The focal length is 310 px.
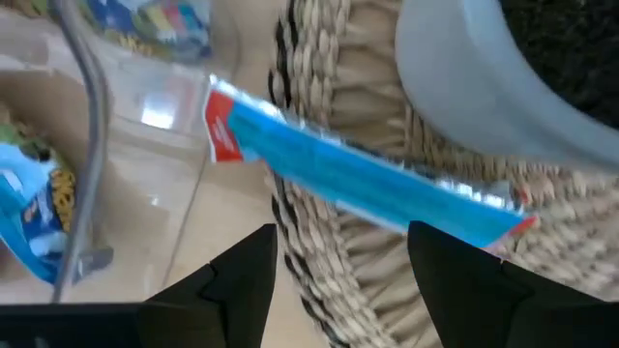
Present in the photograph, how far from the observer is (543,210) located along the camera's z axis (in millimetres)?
138

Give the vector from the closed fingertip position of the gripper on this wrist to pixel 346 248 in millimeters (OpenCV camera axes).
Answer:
(7, 15, 41)

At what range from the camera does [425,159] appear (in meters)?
0.142

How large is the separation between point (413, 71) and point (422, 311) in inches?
4.43

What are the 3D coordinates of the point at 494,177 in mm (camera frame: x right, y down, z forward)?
(82, 0, 139)

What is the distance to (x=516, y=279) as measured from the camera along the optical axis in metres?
0.064

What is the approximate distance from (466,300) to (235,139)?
0.091 meters

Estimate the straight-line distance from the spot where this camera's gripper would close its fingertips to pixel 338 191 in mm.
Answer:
17

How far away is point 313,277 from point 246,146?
0.249 ft

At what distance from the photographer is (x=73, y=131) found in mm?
161

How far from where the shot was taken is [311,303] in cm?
15.8

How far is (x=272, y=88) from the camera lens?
145 mm

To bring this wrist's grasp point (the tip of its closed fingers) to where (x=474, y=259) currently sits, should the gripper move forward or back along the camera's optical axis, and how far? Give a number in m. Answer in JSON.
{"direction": "back", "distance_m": 0.035}

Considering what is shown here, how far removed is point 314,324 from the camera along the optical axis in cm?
16.1

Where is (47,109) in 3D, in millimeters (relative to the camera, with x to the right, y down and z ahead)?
(-137, -35, 161)

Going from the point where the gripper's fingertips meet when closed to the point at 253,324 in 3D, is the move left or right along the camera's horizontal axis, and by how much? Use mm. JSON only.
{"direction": "left", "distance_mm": 25}

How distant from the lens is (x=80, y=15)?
0.150 metres

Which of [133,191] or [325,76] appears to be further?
[133,191]

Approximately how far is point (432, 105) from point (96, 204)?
17.5 cm

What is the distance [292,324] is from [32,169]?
145mm

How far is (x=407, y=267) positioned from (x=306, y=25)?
12.1 cm

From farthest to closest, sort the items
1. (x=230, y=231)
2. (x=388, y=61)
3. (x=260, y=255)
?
(x=230, y=231), (x=388, y=61), (x=260, y=255)

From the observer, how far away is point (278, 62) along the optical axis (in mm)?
142

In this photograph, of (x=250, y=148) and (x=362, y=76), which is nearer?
(x=250, y=148)

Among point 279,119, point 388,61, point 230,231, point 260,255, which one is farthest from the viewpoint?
point 230,231

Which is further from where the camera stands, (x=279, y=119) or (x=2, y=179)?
(x=2, y=179)

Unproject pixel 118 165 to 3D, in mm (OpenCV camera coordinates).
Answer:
(-100, -6, 161)
